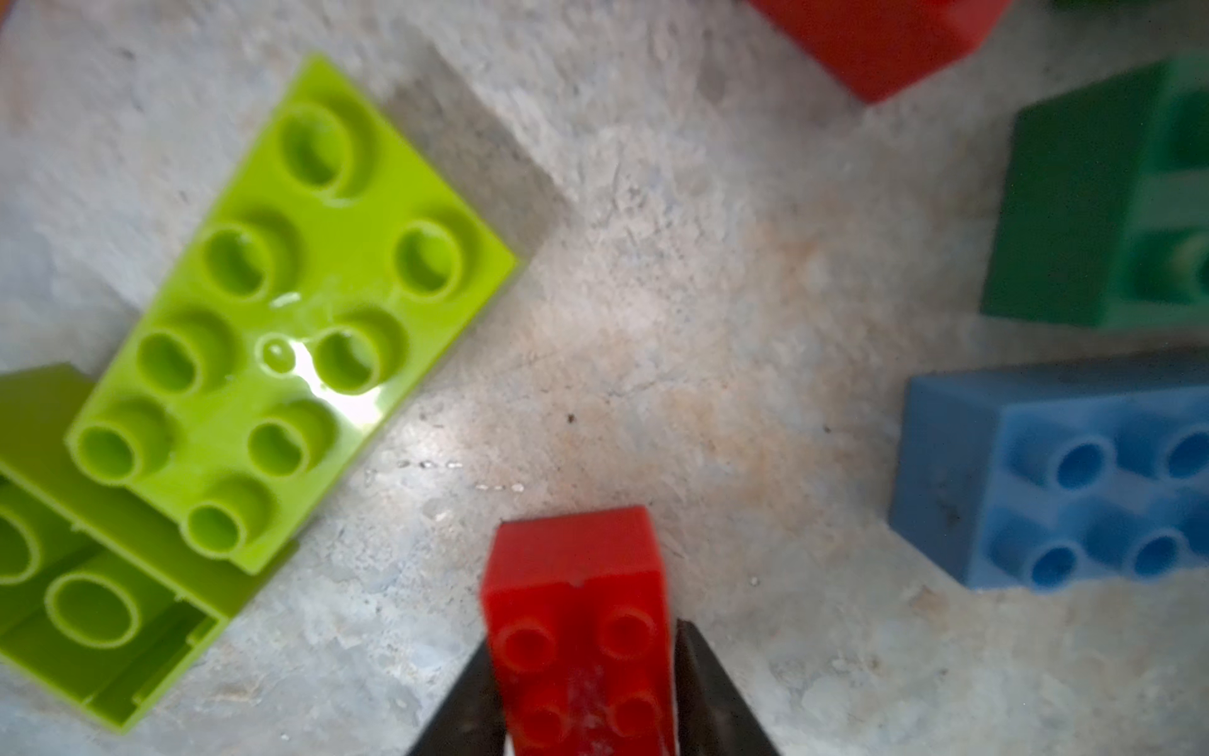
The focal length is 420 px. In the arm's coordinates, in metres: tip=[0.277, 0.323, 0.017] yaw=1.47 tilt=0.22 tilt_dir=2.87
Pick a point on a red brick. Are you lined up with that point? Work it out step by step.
Red brick: pixel (572, 575)
Going straight down, the gripper lands at: (590, 639)
Offset right in the picture ≈ -0.004 m
Offset up in the picture ≈ 0.028 m
Picture right, in the arm's axes = (cos(yaw), sin(yaw)) = (cos(1.47), sin(1.47)) = (0.101, 0.995)
Picture up, in the arm's axes = (-sin(yaw), cos(yaw)) = (-0.995, 0.101)
Move = offset right × picture right + offset up × picture up = -0.004 × (0.101, 0.995) + 0.028 × (-0.995, 0.101) = (-0.028, -0.001) m
Target = tip + move = (0.277, 0.323) + (-0.028, -0.001) = (0.249, 0.322) m
Length of the move = √((-0.028)² + (-0.001)²) = 0.028 m
Lined up (within 0.02 m)? 0.028 ≥ 0.02, so no
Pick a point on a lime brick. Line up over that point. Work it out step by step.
Lime brick: pixel (287, 314)
Going straight down, the gripper lands at: (590, 639)
Offset right in the picture ≈ -0.043 m
Offset up in the picture ≈ 0.068 m
Picture right, in the arm's axes = (cos(yaw), sin(yaw)) = (cos(1.47), sin(1.47)) = (0.101, 0.995)
Picture up, in the arm's axes = (-sin(yaw), cos(yaw)) = (-0.995, 0.101)
Move = offset right × picture right + offset up × picture up = -0.043 × (0.101, 0.995) + 0.068 × (-0.995, 0.101) = (-0.072, -0.036) m
Target = tip + move = (0.277, 0.323) + (-0.072, -0.036) = (0.205, 0.287) m
Length of the move = √((-0.072)² + (-0.036)²) = 0.080 m
Lined up already (within 0.02 m)? 0.080 ≥ 0.02, so no
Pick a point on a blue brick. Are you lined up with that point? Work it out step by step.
Blue brick: pixel (1060, 472)
Going straight down, the gripper lands at: (590, 639)
Offset right in the picture ≈ 0.075 m
Offset up in the picture ≈ 0.045 m
Picture right, in the arm's axes = (cos(yaw), sin(yaw)) = (cos(1.47), sin(1.47)) = (0.101, 0.995)
Picture up, in the arm's axes = (-sin(yaw), cos(yaw)) = (-0.995, 0.101)
Move = offset right × picture right + offset up × picture up = 0.075 × (0.101, 0.995) + 0.045 × (-0.995, 0.101) = (-0.037, 0.079) m
Target = tip + move = (0.277, 0.323) + (-0.037, 0.079) = (0.240, 0.402) m
Length of the move = √((-0.037)² + 0.079²) = 0.087 m
Lined up (within 0.02 m)? 0.087 ≥ 0.02, so no
